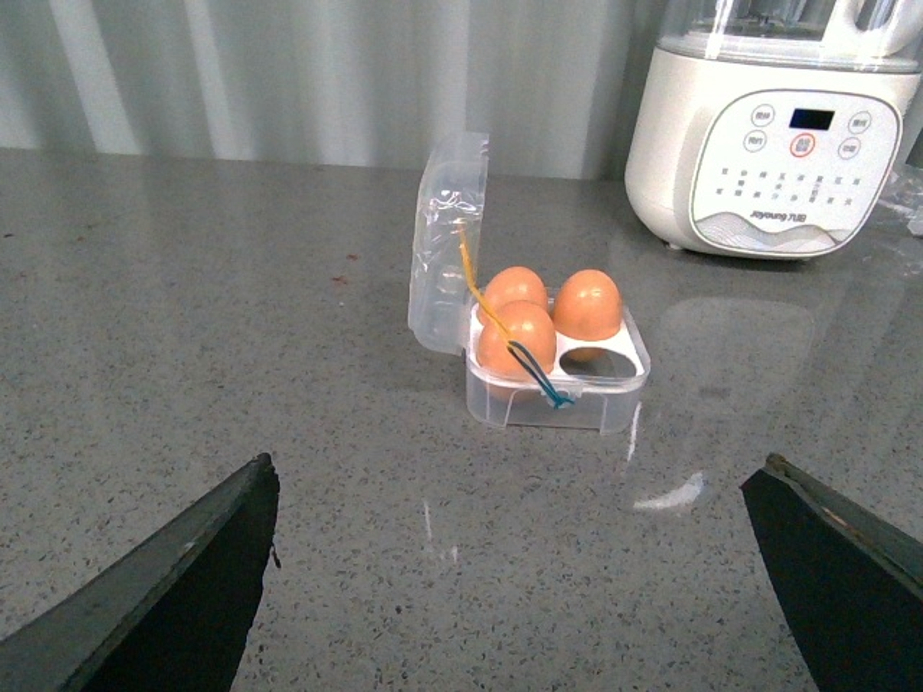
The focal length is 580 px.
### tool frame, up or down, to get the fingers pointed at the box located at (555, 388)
down

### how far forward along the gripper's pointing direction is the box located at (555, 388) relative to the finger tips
16.7 cm

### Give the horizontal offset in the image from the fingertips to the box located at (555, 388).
4.0 cm right

